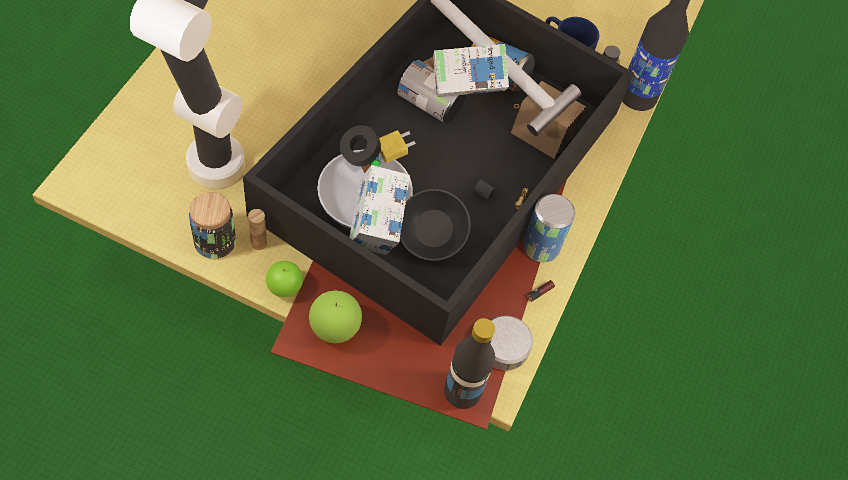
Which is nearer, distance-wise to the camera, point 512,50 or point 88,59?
point 512,50

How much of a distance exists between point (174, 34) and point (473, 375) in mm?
632

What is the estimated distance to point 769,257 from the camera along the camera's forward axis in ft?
8.506

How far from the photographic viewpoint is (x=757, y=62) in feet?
9.621

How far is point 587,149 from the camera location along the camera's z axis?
1829 mm

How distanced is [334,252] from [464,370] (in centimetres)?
30.4

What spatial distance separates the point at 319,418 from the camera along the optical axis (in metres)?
2.257

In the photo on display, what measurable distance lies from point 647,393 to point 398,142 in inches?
39.55

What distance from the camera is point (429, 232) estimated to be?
5.581 ft

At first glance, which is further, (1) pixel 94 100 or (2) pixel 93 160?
(1) pixel 94 100

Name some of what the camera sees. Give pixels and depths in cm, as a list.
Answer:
- can (548, 227): 162.2 cm
- box (470, 70): 172.1 cm

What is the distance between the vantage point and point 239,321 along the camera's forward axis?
92.82 inches

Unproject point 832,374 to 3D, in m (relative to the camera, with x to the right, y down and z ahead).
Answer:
(0.990, 0.326, 2.439)

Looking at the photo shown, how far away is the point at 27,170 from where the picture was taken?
2509 millimetres

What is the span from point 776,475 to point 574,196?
952mm

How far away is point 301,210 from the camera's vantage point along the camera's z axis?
1.587 metres

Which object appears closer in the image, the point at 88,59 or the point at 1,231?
the point at 1,231

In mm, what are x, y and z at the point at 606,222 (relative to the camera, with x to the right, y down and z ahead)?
(471, -45, 2598)
